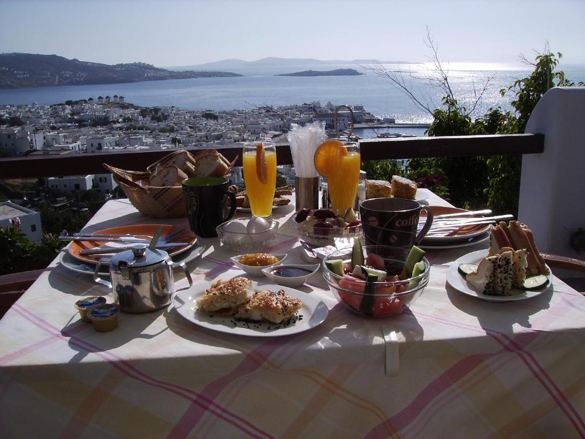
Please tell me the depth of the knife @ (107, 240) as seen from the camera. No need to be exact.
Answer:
1.16 m
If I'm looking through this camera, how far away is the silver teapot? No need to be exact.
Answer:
0.94 m
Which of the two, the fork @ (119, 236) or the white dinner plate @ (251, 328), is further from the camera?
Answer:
the fork
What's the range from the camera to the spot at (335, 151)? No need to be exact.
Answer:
1.34 m
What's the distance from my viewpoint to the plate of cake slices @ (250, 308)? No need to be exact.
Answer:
0.92 m
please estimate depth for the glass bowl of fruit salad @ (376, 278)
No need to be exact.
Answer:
0.92 m
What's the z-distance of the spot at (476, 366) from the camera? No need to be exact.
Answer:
0.89 m
